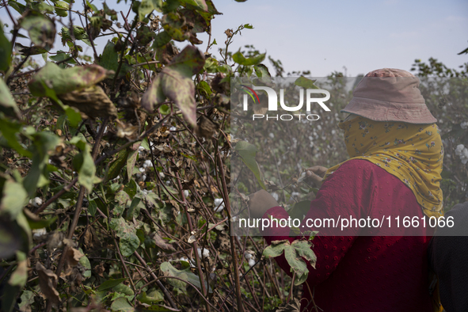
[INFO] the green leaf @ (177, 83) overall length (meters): 0.13
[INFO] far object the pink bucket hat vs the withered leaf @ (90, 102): pink bucket hat
